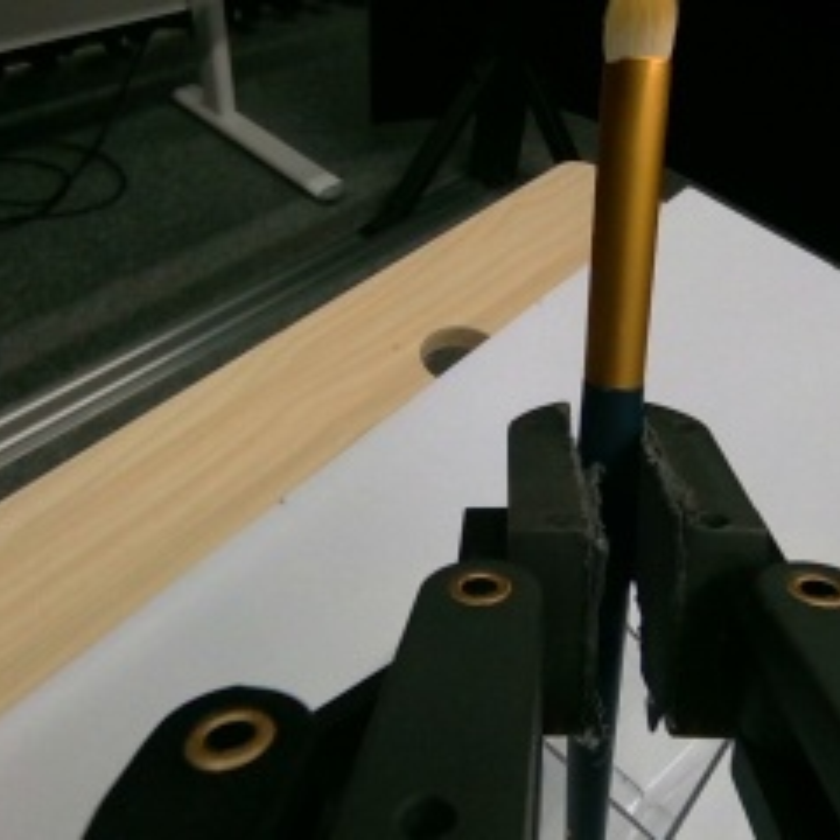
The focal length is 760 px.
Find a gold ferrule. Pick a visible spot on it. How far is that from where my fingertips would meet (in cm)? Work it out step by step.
Where the fingertips would meet: pixel (600, 470), depth ≈ 11.4 cm
Gold ferrule: pixel (635, 78), depth ≈ 8.6 cm
Forward = object depth − fingertip depth = 8.6 − 11.4 = -2.8 cm
Right of the fingertips ≈ 0.2 cm
Down from the fingertips ≈ -4.6 cm
Total distance = √(forward² + right² + down²) = √((-2.8)² + 0.2² + (-4.6)²) = 5.4 cm
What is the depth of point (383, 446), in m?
0.38
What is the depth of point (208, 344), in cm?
129.2
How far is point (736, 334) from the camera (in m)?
0.48
